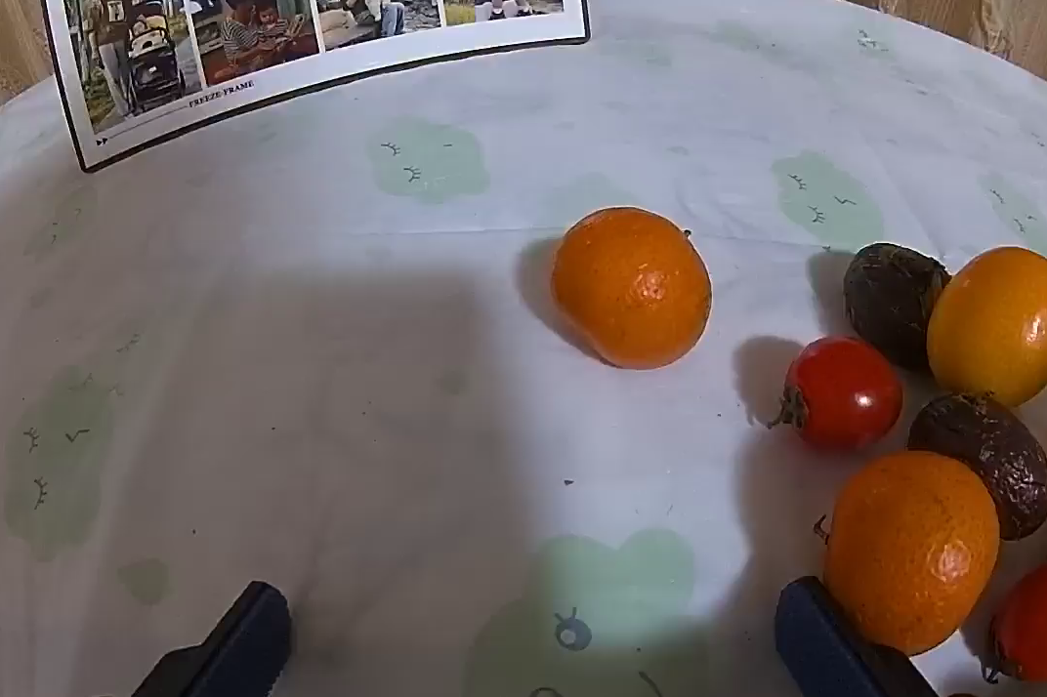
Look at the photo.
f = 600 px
the smooth orange fruit seen at [632, 284] width estimate - 4 centimeters
